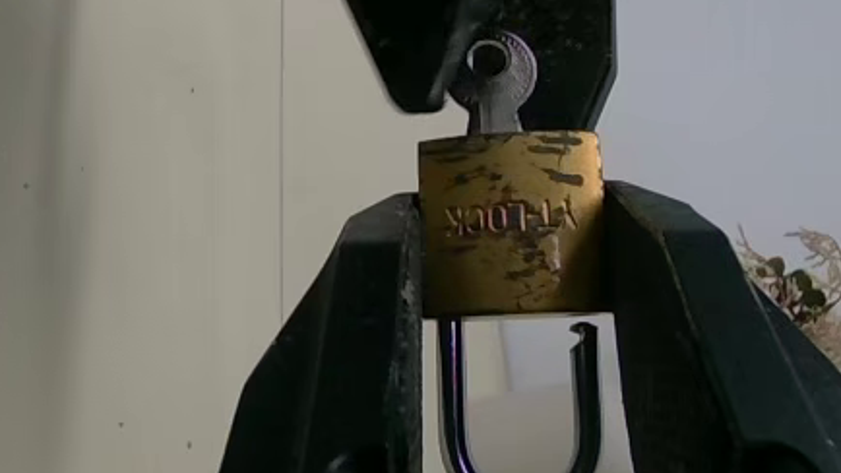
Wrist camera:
The estimated width of the brass padlock near column 508, row 221 is 0.9 inches.
